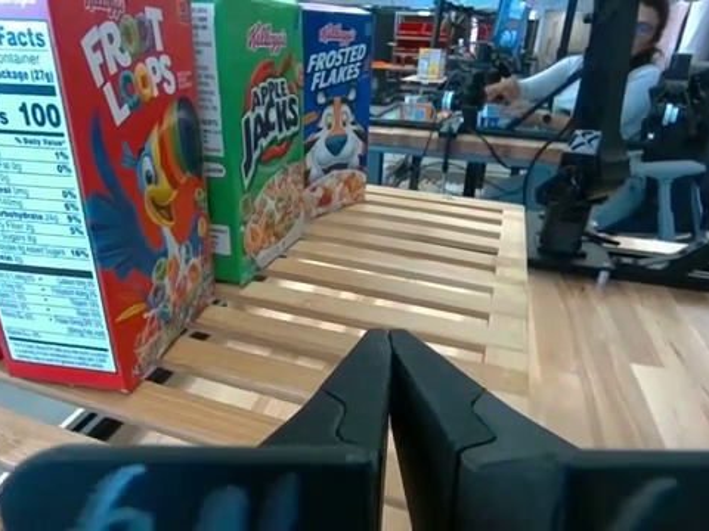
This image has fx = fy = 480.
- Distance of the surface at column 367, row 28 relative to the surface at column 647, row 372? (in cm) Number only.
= 40.7
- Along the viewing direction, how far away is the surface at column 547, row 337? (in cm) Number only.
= 50.8
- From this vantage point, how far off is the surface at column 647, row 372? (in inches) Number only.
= 18.1
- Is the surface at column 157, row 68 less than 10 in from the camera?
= Yes
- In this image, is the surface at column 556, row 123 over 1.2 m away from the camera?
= Yes
